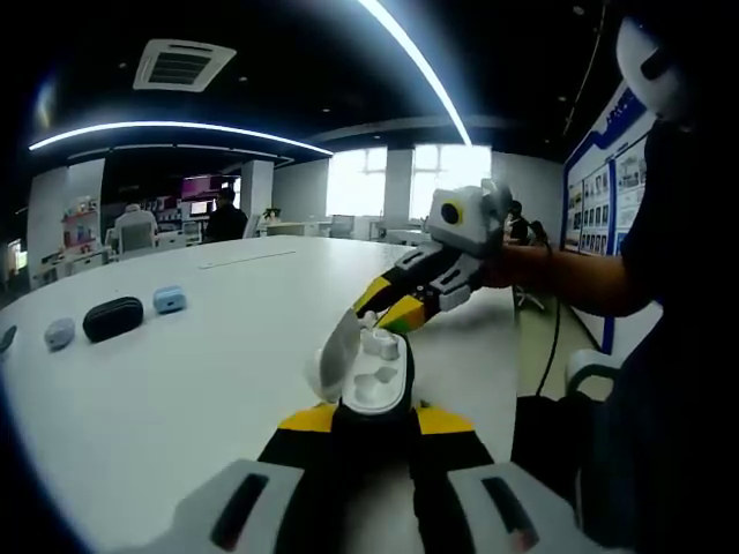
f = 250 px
**Work out how far the spot at <274, 170> is from the camera's viewpoint. In inches, please.**
roughly 235.9 inches

**Could you figure out which of the spot at <492, 334> and the spot at <173, 380> is farther away?**
the spot at <492, 334>

**Which one's nearer, the spot at <478, 429> or the spot at <425, 90>?**
the spot at <478, 429>

**Is the spot at <303, 335> less than 10 inches out from the lens? Yes or no?**
yes

**Can you tell how far the spot at <312, 177> is from the camera? In inches, please.**
roughly 221.0 inches

**If I drew a straight line from the spot at <173, 380> to the spot at <425, 90>, how long would it be? In inches, please.**
roughly 150.8 inches

**Measure the straight-line distance from the spot at <478, 429> to the spot at <303, 335>. In inches, please.**
roughly 6.3 inches

